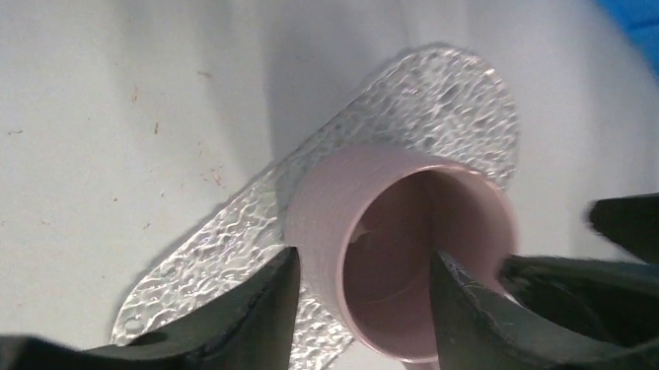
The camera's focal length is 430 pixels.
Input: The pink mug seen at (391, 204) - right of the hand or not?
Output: Yes
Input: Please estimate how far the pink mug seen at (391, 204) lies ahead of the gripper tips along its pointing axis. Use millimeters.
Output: The pink mug seen at (391, 204) is 90 millimeters ahead.
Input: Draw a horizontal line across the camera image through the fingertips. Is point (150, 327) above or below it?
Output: In the camera image, point (150, 327) is below the fingertips.
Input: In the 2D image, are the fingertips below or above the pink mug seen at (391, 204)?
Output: In the 2D image, the fingertips are below the pink mug seen at (391, 204).
